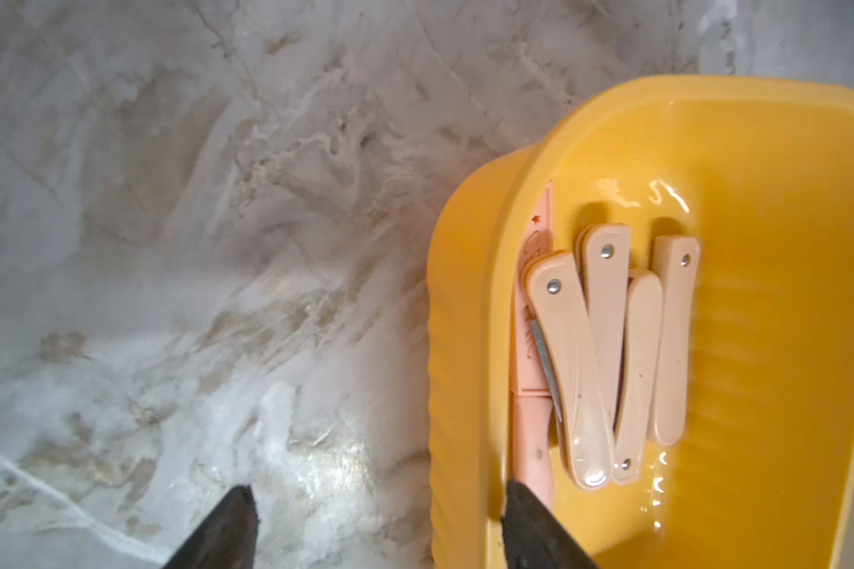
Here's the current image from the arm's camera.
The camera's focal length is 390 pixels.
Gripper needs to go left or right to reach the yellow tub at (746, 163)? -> right
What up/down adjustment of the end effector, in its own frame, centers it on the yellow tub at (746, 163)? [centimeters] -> up by 6.0
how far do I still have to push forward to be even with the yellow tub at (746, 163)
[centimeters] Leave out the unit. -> 8.9
